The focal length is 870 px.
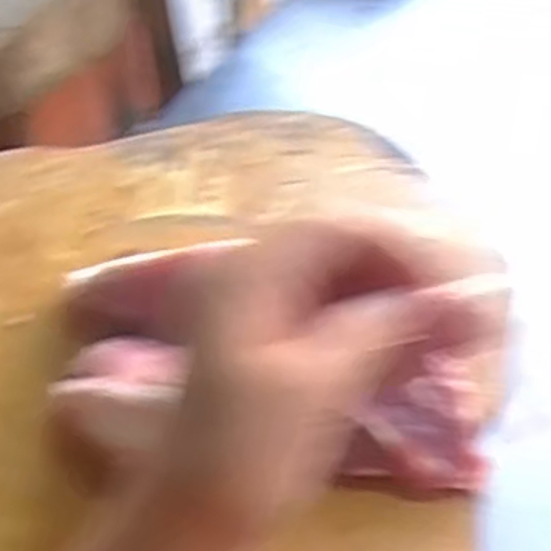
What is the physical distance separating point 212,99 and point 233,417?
1.956 feet

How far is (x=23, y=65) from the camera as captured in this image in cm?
72.2

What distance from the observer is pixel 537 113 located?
2.735ft

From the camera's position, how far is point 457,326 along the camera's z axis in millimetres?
305

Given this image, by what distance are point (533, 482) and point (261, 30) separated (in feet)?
1.724

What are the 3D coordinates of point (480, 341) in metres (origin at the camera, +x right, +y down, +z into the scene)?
(0.072, 0.023, 0.312)

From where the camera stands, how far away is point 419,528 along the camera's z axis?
41.0 centimetres

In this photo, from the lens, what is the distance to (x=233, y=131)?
62.1 centimetres

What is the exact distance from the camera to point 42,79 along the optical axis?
758 mm

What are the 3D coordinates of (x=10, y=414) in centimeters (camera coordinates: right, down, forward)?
(-14.0, 7.3, 45.3)

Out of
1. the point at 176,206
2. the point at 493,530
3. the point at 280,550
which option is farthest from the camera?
the point at 176,206

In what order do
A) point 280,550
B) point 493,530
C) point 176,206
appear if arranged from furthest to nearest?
1. point 176,206
2. point 493,530
3. point 280,550

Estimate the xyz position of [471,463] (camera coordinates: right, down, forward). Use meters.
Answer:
(0.092, 0.089, 0.419)

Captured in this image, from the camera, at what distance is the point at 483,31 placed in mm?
884

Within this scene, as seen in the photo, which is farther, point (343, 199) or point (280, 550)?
point (343, 199)

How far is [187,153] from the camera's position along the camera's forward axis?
1.987ft

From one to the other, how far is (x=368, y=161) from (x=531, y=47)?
365mm

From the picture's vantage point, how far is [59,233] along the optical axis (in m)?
0.543

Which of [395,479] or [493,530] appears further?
[493,530]

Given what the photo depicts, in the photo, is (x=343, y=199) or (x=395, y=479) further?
(x=343, y=199)

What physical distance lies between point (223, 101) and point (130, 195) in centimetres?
26.1

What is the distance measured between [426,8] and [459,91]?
11.6cm

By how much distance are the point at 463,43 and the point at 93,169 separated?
0.451m
